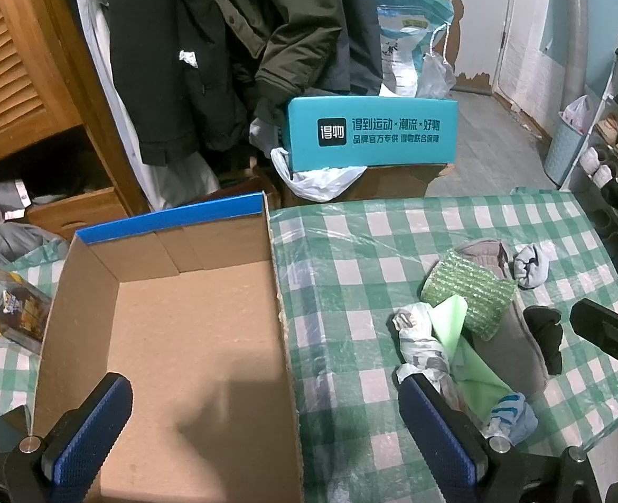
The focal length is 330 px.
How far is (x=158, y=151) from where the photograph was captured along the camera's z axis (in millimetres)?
545

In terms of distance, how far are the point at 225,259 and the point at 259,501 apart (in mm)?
276

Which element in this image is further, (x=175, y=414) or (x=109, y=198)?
(x=109, y=198)

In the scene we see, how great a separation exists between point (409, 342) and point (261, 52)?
1.811 ft

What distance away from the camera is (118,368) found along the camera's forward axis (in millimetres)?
314

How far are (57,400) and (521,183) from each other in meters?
1.506

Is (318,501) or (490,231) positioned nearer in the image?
(318,501)

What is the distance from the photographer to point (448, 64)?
1.906ft

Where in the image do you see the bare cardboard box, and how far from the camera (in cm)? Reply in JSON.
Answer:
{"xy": [181, 358], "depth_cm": 32.6}

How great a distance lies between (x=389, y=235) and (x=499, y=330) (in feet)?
0.630

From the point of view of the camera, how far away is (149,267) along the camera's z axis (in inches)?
14.62

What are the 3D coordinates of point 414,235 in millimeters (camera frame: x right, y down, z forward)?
(147, -24, 436)

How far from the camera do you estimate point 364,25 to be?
1.490 ft

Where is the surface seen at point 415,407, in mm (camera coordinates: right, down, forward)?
(36, 49, 92)

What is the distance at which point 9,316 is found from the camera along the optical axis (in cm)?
22.8

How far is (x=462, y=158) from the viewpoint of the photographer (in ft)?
3.856

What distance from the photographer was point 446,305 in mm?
330

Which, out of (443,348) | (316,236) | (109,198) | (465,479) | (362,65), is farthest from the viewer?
(109,198)
